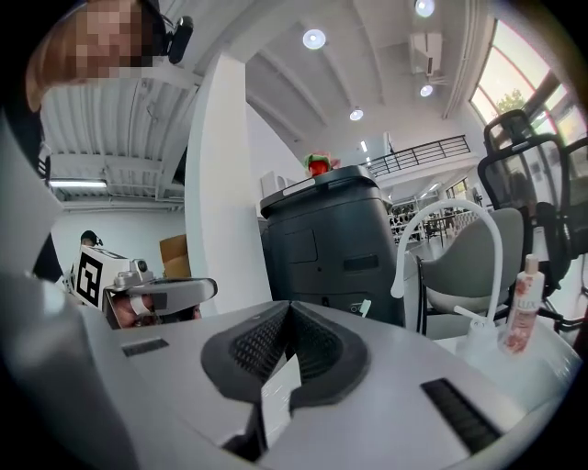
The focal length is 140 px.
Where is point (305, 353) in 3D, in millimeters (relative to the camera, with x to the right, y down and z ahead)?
(9, 88, 81)

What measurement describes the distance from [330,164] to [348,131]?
5638 mm

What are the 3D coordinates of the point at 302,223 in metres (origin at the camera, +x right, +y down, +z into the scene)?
(0.036, -0.034, 0.537)

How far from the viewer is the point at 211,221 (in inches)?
16.25

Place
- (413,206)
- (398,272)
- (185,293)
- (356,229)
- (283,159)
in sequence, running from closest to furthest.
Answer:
(185,293) < (398,272) < (356,229) < (283,159) < (413,206)

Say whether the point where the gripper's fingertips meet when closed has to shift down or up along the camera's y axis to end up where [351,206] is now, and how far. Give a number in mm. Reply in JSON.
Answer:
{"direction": "up", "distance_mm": 144}

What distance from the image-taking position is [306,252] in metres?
0.526

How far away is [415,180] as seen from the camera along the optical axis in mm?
3758

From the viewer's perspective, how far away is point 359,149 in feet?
15.666

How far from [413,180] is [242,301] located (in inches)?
230.84

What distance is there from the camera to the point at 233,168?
0.519m

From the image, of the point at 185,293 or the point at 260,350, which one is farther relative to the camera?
the point at 185,293

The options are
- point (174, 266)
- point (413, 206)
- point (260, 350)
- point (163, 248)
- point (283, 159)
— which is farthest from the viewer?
point (413, 206)

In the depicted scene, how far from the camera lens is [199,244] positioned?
39.5cm

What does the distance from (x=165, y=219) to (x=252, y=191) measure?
3918 mm

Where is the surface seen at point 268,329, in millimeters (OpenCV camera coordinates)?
(-16, 62, 78)

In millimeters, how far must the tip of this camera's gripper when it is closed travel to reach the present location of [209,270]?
371

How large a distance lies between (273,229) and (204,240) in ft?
0.989

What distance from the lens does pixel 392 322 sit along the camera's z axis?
0.389 meters

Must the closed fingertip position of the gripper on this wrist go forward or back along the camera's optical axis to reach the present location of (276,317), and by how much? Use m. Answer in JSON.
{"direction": "back", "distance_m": 0.019}

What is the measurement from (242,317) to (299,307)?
43 mm

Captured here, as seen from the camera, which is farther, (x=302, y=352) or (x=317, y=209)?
(x=317, y=209)

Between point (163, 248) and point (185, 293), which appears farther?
point (163, 248)

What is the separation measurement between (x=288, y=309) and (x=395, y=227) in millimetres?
6148

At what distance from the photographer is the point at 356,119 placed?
3.909m

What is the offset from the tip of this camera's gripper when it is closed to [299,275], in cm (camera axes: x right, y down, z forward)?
(2.9, 12.3, 43.8)

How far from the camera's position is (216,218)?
1.403ft
